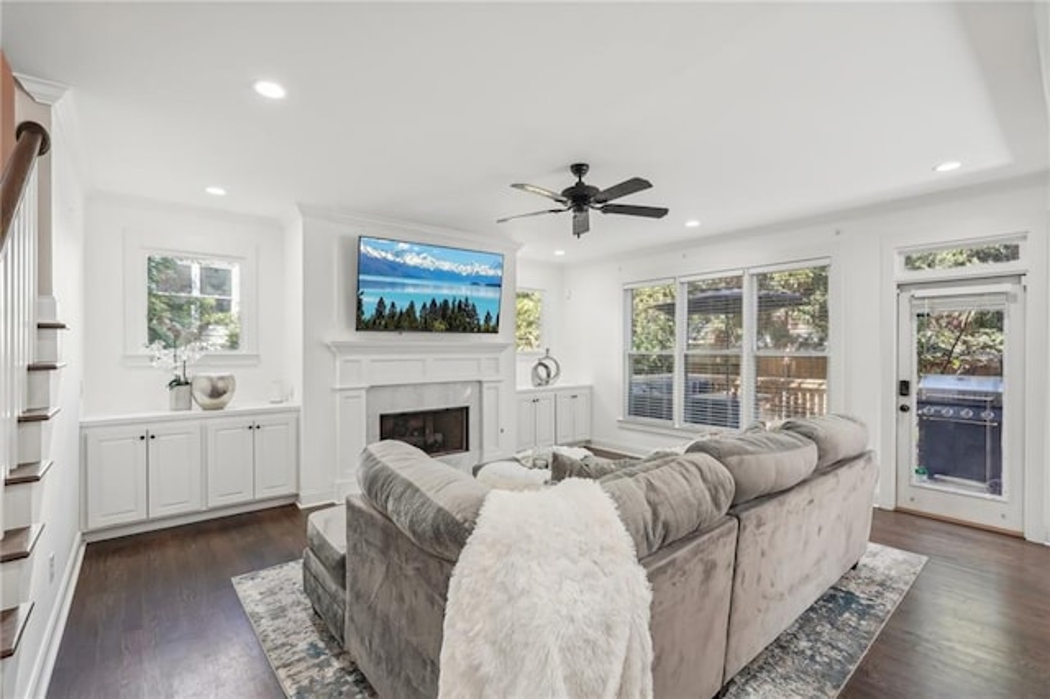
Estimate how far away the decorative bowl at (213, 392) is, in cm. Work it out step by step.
Opposite edges: (191, 391), (234, 391)
True span ≈ 35.3 cm
Span in pixels = 234 - 191 = 43 px
Focal length ≈ 500 px
Depth = focal length × true span / span in pixels = 500 × 35.3 / 43 = 410.5 cm
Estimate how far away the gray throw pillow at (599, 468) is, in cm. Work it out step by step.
Opposite edges: (551, 462), (638, 462)
True span ≈ 36.5 cm
Span in pixels = 638 - 551 = 87 px
Depth = focal length × true span / span in pixels = 500 × 36.5 / 87 = 209.8 cm
